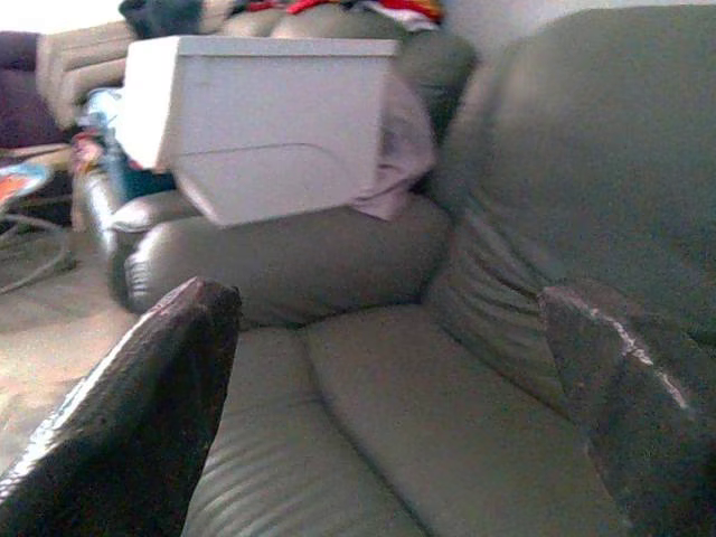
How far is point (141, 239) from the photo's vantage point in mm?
831

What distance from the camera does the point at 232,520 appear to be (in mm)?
477

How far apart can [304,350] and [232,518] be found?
27.7 cm

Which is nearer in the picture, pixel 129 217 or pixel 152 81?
pixel 152 81

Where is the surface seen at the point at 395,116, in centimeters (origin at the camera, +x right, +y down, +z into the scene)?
(7.3, -28.8, 89.3)

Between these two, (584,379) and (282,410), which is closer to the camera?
(584,379)

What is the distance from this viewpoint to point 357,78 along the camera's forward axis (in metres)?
0.789

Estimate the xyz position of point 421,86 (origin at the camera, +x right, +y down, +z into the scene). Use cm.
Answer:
(14.5, -40.8, 104.7)

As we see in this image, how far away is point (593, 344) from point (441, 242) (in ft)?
2.705

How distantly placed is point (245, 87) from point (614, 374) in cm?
71.0

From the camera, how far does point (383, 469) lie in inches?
21.50

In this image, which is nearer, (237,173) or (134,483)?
(134,483)

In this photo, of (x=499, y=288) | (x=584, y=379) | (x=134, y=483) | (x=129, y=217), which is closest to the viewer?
(x=134, y=483)

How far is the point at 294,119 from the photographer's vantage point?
2.471ft

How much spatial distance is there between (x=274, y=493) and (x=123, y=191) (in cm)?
83.3

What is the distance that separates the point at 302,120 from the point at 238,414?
47.4 cm

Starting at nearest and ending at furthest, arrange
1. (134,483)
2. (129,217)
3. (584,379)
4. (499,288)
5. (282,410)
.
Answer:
(134,483) → (584,379) → (282,410) → (499,288) → (129,217)

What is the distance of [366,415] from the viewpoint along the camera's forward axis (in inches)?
24.25

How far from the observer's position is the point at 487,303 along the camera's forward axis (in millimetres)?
742

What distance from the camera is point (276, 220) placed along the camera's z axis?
31.70 inches

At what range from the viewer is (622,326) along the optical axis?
0.073m

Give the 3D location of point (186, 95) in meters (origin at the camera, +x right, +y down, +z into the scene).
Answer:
(-0.247, -0.240, 0.647)
